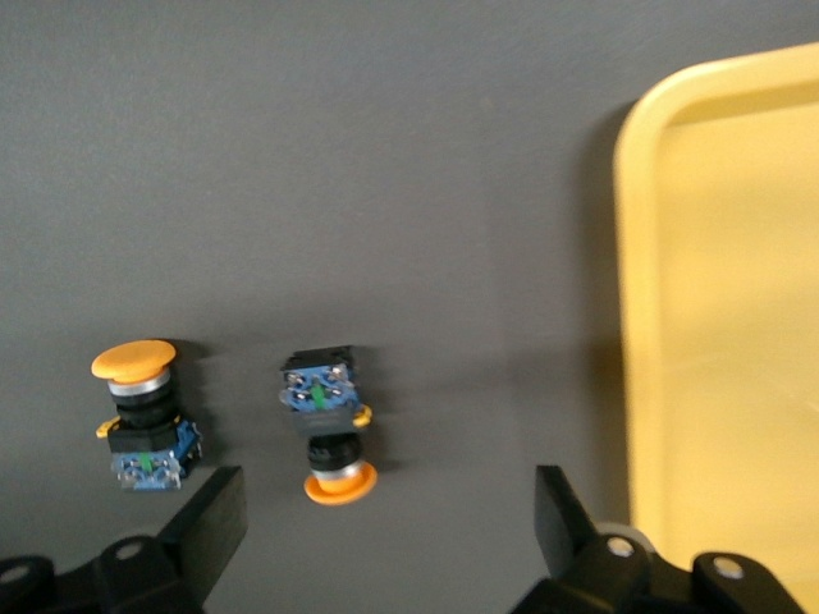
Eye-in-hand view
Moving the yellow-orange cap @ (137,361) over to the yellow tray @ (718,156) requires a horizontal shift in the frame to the right.
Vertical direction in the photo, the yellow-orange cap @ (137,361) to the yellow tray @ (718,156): up.
